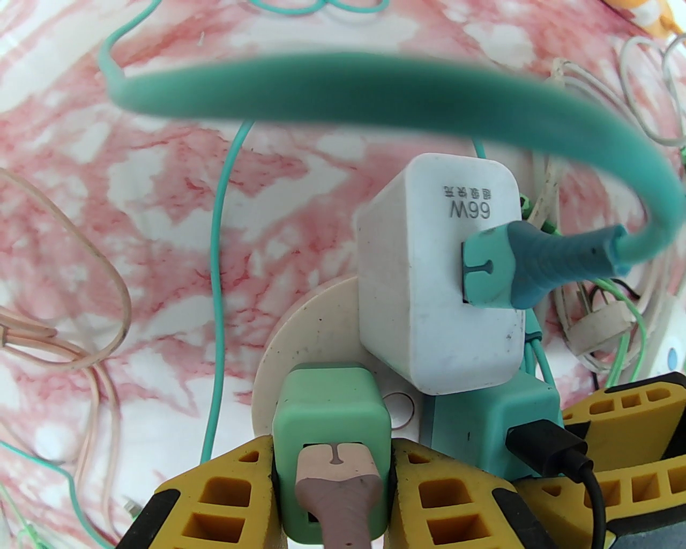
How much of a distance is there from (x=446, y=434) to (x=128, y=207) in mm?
149

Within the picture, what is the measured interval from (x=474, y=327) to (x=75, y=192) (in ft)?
0.555

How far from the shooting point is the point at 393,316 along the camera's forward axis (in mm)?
74

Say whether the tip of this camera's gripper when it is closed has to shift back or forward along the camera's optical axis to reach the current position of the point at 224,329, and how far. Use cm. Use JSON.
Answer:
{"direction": "forward", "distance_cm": 4.9}

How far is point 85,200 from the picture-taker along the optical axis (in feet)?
0.436

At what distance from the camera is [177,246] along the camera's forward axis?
0.455 ft

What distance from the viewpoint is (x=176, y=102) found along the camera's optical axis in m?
0.138

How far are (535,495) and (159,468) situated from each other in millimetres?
153

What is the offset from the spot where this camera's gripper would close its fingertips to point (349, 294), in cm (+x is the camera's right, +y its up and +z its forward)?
(1.0, 4.0, 1.0)

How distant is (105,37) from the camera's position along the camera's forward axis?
13.2cm

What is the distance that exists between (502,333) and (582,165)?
0.165 metres

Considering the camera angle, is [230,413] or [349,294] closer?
[349,294]

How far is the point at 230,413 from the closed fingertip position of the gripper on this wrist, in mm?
63

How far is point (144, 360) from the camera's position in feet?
0.447

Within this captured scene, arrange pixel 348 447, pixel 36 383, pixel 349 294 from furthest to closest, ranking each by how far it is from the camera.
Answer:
pixel 36 383 > pixel 349 294 > pixel 348 447

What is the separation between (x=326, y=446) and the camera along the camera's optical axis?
0.224 feet

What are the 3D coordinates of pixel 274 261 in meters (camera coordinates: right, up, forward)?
(-0.023, 0.006, 0.144)

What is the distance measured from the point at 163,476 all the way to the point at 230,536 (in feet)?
0.343

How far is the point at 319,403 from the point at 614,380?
17.2 centimetres

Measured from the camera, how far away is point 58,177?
13.1cm

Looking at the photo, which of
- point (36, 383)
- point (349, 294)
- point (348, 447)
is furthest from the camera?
point (36, 383)

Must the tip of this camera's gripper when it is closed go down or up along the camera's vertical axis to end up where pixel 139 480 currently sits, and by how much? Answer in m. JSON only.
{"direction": "down", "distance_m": 0.054}

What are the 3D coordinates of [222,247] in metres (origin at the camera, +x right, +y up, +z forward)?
(-0.044, 0.011, 0.141)

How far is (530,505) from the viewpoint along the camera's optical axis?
6.3cm

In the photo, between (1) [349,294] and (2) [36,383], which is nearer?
(1) [349,294]

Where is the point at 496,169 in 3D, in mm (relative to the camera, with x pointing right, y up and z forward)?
(35, 23, 69)
